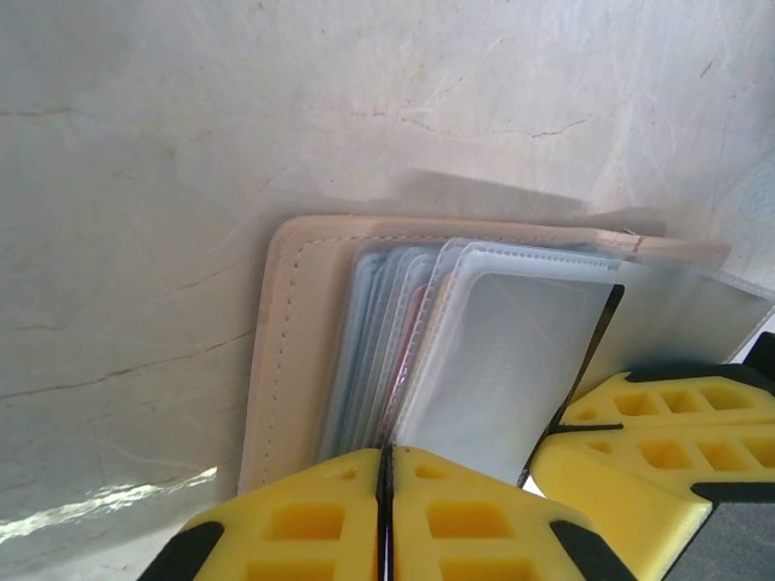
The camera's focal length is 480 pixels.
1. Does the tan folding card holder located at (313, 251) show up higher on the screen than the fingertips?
yes
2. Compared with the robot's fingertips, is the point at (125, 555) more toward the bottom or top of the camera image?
bottom
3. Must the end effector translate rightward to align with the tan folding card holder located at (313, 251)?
no
